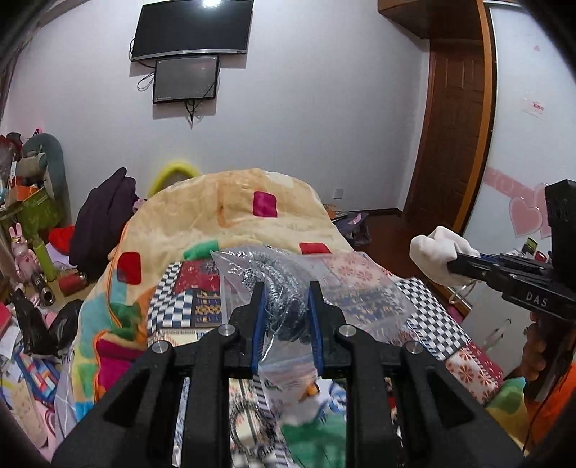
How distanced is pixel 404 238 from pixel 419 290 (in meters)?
1.612

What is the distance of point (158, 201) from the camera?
0.650 meters

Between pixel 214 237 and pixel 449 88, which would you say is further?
pixel 449 88

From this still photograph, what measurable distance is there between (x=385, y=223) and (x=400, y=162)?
2.121 ft

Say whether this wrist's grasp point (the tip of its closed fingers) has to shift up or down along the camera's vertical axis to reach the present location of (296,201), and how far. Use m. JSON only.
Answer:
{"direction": "up", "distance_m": 0.146}

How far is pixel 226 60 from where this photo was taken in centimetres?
103.0

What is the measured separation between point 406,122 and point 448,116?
0.446m

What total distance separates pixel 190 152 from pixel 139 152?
14.02 inches

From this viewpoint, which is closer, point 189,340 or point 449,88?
point 189,340

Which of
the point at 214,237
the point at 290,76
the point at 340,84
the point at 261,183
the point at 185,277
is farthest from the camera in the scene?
the point at 340,84

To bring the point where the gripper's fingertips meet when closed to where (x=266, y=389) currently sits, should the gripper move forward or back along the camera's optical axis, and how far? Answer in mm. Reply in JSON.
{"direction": "forward", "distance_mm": 82}

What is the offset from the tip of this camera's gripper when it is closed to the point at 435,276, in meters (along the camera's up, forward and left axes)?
(-0.003, 0.026, -0.126)

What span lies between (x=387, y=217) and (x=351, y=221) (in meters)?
0.940

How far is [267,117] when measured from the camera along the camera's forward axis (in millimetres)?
1334

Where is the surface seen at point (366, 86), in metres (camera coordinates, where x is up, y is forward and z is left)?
(1.181, 1.423, -0.631)

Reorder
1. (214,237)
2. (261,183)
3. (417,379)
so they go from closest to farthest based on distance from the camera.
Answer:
(417,379) → (214,237) → (261,183)

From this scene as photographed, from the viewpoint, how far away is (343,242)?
0.712 metres

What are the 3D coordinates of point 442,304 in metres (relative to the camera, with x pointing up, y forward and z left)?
(-0.450, 1.079, -0.962)

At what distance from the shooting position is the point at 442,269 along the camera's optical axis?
154 millimetres

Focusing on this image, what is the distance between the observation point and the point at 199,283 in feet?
1.207

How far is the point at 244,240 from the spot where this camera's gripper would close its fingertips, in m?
0.428

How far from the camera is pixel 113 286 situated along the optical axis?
42.2cm

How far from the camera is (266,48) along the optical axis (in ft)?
3.502

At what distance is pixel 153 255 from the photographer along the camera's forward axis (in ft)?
1.676

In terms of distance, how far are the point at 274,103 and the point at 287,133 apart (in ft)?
0.790

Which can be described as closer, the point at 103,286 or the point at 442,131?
the point at 103,286

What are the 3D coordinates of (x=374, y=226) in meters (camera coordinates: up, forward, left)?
(0.052, 1.964, -0.809)
